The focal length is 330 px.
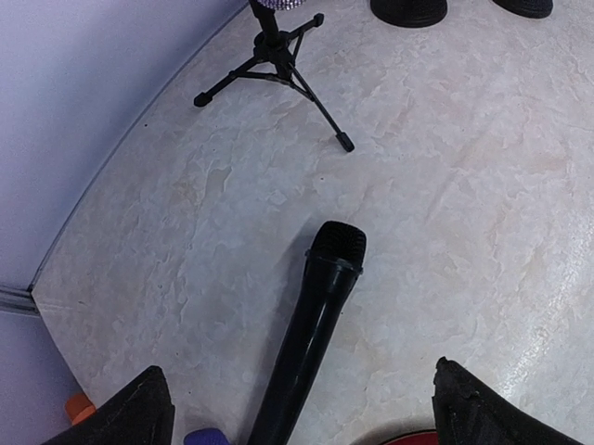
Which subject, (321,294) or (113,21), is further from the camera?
(113,21)

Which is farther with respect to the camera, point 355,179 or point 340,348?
point 355,179

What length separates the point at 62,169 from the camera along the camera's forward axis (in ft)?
1.29

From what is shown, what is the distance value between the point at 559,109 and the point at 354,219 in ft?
0.92

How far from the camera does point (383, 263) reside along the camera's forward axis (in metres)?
0.29

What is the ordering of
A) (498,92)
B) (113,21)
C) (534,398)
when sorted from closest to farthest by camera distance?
1. (534,398)
2. (498,92)
3. (113,21)

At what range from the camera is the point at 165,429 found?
0.09m

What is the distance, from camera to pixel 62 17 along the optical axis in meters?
0.27

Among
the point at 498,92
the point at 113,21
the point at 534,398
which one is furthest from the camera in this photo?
the point at 113,21

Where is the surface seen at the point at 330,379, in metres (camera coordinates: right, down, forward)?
(0.029, 0.139, 0.269)

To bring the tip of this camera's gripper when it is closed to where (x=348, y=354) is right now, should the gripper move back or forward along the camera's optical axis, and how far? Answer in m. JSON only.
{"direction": "forward", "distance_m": 0.178}

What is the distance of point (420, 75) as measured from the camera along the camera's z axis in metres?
0.34

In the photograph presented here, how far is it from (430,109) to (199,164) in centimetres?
27.0

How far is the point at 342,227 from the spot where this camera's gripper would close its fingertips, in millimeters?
182

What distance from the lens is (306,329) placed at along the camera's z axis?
25.2 centimetres

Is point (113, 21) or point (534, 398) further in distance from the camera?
point (113, 21)

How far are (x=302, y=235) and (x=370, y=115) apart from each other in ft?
0.49

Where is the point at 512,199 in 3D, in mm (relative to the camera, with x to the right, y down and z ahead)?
(208, -23, 270)

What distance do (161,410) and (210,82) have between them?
0.42 metres

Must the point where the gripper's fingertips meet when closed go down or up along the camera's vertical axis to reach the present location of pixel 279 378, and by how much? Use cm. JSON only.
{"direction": "down", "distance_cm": 7.7}

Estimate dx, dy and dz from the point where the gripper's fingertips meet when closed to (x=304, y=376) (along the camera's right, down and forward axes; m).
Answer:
(0.004, 0.075, 0.153)

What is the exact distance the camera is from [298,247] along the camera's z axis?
0.31m

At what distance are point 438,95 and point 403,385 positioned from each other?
11.76 inches

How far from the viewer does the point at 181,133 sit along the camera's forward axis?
1.309ft

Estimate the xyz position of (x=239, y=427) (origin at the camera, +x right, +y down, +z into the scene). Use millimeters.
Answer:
(-56, 199, 273)

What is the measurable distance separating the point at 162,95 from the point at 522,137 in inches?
18.64

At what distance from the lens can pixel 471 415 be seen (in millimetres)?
68
